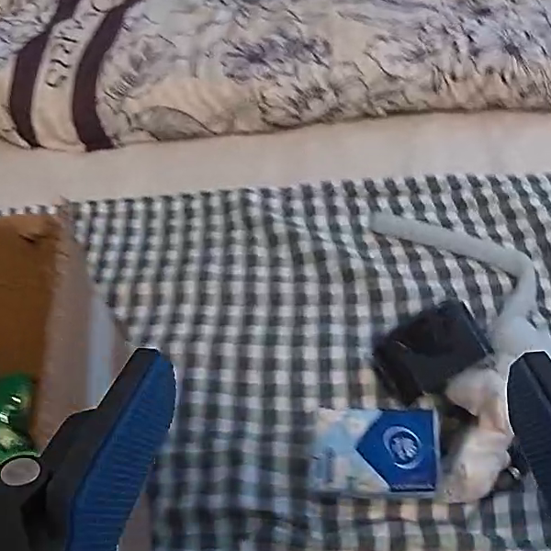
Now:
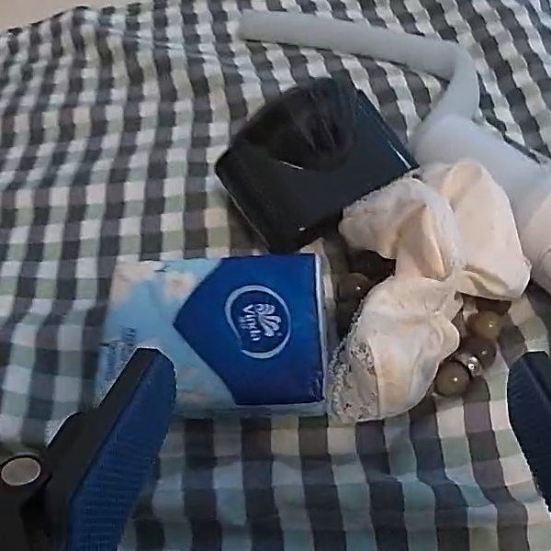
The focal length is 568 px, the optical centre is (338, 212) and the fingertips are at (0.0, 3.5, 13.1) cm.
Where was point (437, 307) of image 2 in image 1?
[502, 447]
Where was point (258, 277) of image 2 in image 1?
[403, 423]
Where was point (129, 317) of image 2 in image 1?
[329, 442]
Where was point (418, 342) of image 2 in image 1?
[490, 464]
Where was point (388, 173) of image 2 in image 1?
[475, 356]
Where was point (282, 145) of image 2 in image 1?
[412, 341]
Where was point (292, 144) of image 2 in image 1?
[419, 341]
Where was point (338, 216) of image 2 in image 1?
[444, 385]
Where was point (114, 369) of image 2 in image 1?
[321, 472]
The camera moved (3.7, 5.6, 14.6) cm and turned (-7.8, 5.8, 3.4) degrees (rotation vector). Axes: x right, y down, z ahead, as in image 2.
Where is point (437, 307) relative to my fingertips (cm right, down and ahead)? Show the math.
In image 1: (502, 447)
Lens distortion: too large to triangulate
Estimated depth: about 16.3 cm
Right of the camera = (x - centre x) * depth / focal length = (437 - 338) * 16.3 / 568 = 2.8 cm
Down from the camera = (y - centre y) * depth / focal length = (307 - 212) * 16.3 / 568 = 2.7 cm
From the fingertips = (right, down, depth) - fingertips = (2.8, 2.7, 16.3) - (0.0, 3.5, 13.1) = (2.8, -0.8, 3.2) cm
Between the fingers? no
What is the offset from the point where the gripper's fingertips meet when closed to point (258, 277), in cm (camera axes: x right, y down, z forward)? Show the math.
In image 1: (403, 423)
Lens distortion: too large to triangulate
Estimated depth: about 18.3 cm
Right of the camera = (x - centre x) * depth / focal length = (258 - 338) * 18.3 / 568 = -2.6 cm
Down from the camera = (y - centre y) * depth / focal length = (277 - 212) * 18.3 / 568 = 2.1 cm
From the fingertips = (right, down, depth) - fingertips = (-2.6, 2.1, 18.3) - (0.0, 3.5, 13.1) = (-2.6, -1.4, 5.2) cm
Between the fingers? no
